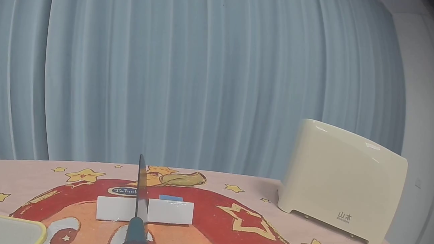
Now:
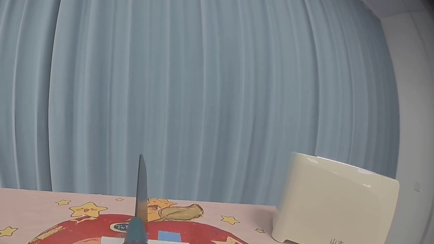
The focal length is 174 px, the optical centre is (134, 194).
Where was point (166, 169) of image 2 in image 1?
[166, 141]
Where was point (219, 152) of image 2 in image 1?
[222, 126]
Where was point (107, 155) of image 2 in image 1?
[106, 127]
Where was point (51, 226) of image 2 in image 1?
[45, 191]
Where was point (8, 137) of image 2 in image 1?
[3, 111]
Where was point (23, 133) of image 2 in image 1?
[18, 106]
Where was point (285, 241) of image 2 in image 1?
[292, 212]
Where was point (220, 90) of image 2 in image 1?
[224, 63]
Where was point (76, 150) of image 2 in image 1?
[74, 122]
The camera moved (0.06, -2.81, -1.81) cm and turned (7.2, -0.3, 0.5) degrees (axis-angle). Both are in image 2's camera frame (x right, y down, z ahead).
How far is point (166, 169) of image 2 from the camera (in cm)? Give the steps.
Same point in image 1: (166, 141)
Lens distortion: small
Without the rotation = (166, 141) rotated by (-7.2, 0.3, -0.5) degrees = (166, 164)
Disparity in y = 164 - 169 = -5 px, too small to triangulate
Estimated depth: about 89.8 cm
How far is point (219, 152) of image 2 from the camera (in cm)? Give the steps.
Same point in image 1: (222, 126)
Lens distortion: too large to triangulate
Estimated depth: about 85.6 cm
